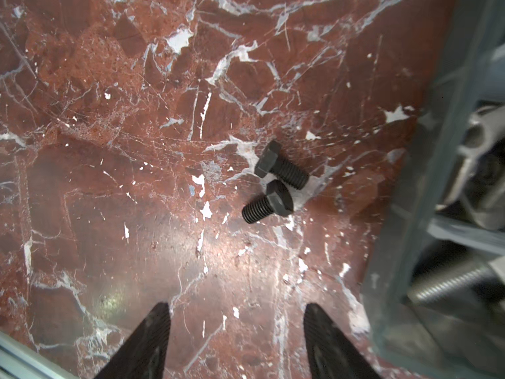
is the black screw at (274, 163) left of your jaws? Yes or no?
no
the spot where the black bolt at (276, 202) is: what camera-relative move (left/right, up/down, forward/back) gets the black screw at (274, 163) there? Round it.
right by 0 centimeters, then down by 2 centimeters, then forward by 0 centimeters
